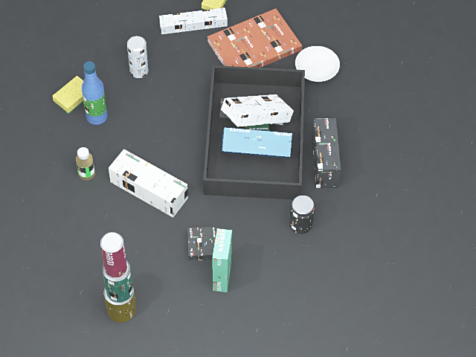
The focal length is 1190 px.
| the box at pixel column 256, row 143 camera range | 10 feet |
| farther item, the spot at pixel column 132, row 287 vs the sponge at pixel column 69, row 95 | the sponge at pixel column 69, row 95 |
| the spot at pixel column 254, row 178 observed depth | 11 feet |
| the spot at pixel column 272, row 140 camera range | 10 feet |
